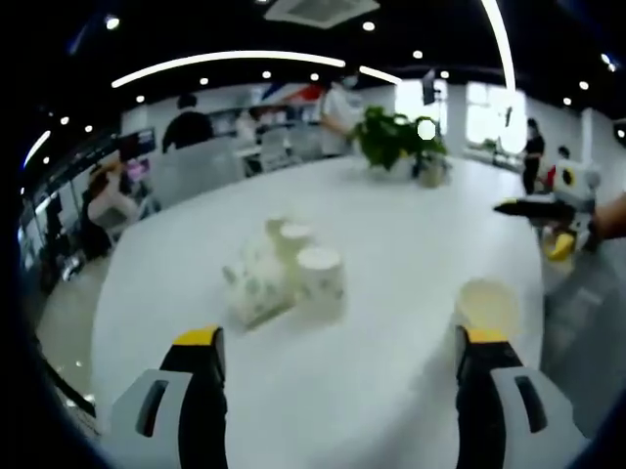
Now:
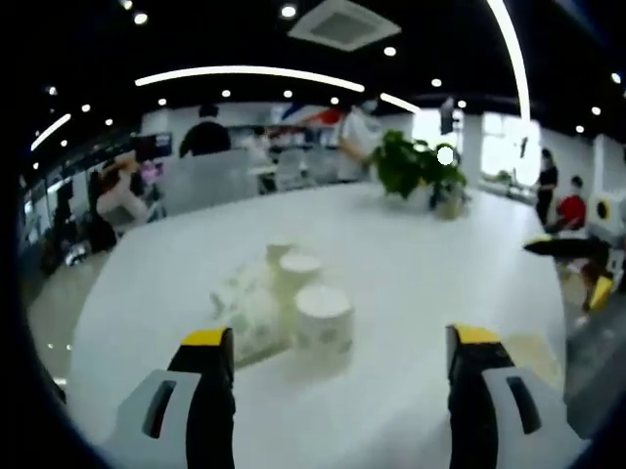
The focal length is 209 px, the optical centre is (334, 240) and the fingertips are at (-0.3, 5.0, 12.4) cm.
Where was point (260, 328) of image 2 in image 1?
[269, 289]
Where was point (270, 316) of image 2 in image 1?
[277, 277]
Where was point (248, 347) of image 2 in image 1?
[261, 306]
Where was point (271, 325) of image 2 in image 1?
[278, 286]
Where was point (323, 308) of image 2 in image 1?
[319, 263]
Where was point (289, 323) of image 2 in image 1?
[292, 283]
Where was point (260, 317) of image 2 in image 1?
[269, 278]
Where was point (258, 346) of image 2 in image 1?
[269, 305]
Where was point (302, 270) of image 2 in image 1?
[300, 235]
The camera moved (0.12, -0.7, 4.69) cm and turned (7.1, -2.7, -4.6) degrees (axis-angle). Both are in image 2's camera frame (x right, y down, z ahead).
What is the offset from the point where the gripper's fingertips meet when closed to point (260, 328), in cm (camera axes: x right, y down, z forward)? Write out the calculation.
Match in image 1: (269, 289)
Lens distortion: too large to triangulate
Depth ≈ 18.5 cm
Right of the camera ≈ -7.3 cm
Down from the camera ≈ 8.8 cm
Offset = (right, down, depth) - fingertips = (-7.3, 8.8, 18.5) - (-0.3, 5.0, 12.4) = (-7.0, 3.8, 6.1) cm
Between the fingers? no
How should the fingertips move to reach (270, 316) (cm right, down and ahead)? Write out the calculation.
Match in image 1: (277, 277)
Lens distortion: too large to triangulate
Depth ≈ 19.5 cm
Right of the camera ≈ -6.5 cm
Down from the camera ≈ 7.7 cm
Offset = (right, down, depth) - fingertips = (-6.5, 7.7, 19.5) - (-0.3, 5.0, 12.4) = (-6.2, 2.7, 7.1) cm
Between the fingers? no
